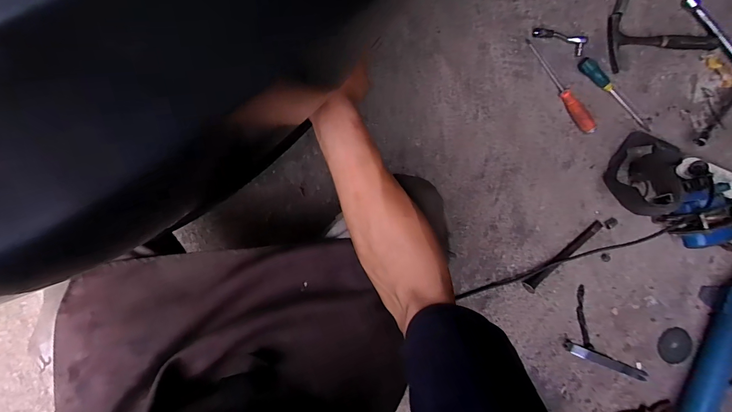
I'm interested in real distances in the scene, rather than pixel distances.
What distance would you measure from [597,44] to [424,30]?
410 mm

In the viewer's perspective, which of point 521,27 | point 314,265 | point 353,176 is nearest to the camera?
point 353,176

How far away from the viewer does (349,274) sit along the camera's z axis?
1.454 ft

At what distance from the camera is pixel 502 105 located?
84.1 centimetres

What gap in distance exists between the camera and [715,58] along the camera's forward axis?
834 millimetres

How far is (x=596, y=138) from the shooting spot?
0.857 m

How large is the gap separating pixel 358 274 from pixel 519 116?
61.7 cm

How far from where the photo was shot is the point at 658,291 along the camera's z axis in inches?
33.77

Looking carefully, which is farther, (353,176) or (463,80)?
(463,80)

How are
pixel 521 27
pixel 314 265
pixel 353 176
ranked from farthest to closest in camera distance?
pixel 521 27 → pixel 314 265 → pixel 353 176

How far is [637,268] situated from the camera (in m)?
0.859

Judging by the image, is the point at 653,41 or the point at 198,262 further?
the point at 653,41

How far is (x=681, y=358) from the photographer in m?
0.868

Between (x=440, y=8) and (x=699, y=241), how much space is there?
765 millimetres

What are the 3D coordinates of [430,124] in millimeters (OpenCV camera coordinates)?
(148, -188, 841)

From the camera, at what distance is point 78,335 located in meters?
0.455

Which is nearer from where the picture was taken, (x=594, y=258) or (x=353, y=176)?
(x=353, y=176)

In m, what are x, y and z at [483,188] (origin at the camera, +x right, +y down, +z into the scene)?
(0.274, -0.040, 0.857)

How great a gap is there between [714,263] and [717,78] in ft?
1.406

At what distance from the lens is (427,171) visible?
833mm

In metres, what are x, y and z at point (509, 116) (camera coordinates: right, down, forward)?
(0.330, -0.205, 0.843)

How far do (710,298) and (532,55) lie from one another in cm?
71.3

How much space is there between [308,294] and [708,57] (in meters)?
1.045
